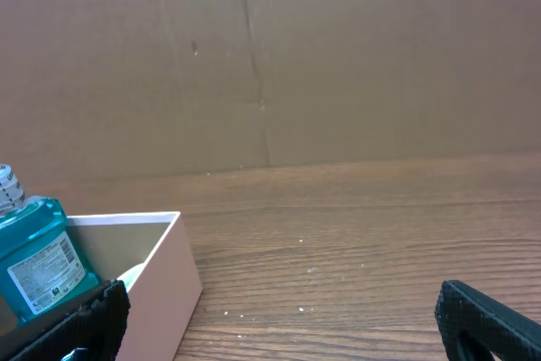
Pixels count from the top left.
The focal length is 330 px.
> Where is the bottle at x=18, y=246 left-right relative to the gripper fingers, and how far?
Left 22.5 cm
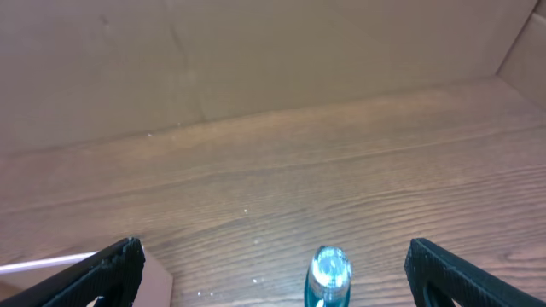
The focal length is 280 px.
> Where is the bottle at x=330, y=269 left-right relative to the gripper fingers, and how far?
Right 4.4 cm
